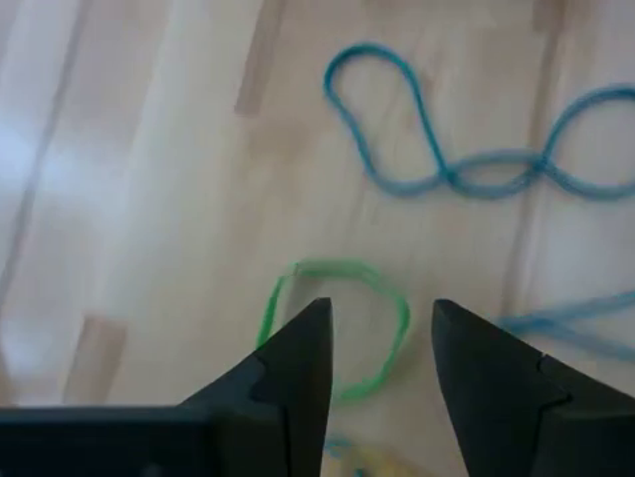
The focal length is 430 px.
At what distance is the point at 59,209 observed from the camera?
0.200 metres

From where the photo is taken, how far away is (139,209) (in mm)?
188

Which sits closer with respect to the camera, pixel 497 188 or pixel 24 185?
pixel 497 188

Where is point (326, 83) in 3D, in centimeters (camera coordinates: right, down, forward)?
(0.4, -6.1, 17.0)

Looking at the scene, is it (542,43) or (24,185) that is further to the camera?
(24,185)

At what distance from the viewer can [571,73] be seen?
145 mm

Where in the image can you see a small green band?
[338,333]

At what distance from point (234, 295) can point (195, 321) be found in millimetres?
20

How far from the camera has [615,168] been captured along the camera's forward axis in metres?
0.137

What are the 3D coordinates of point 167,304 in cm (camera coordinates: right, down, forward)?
(-6.1, 2.7, 17.9)

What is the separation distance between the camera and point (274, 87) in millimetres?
177

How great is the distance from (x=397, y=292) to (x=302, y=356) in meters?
0.085

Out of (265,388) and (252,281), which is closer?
(265,388)

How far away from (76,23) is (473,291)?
218 mm

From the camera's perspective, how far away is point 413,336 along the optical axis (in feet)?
0.490

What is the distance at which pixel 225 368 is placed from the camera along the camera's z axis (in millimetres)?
168

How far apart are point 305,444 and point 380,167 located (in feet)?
0.366

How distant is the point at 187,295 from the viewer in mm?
177
